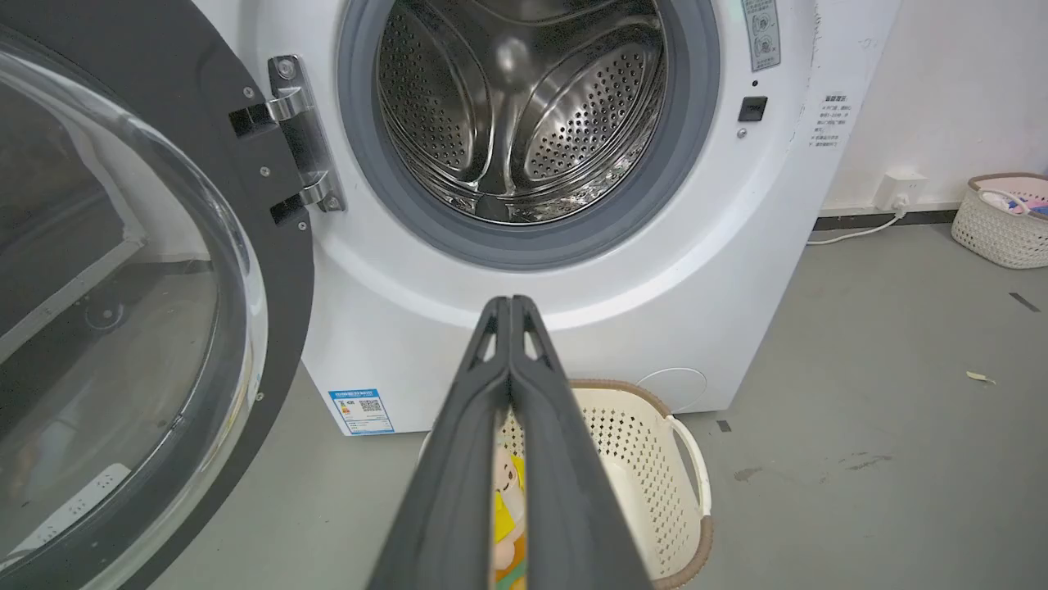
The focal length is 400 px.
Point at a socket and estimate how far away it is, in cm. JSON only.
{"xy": [904, 183], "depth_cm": 94.0}
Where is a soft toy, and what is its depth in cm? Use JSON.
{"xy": [511, 539], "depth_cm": 42.9}
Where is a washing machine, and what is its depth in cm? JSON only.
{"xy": [307, 170], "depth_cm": 37.2}
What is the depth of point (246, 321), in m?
0.26
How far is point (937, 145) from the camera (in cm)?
91.5
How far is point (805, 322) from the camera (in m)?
0.80
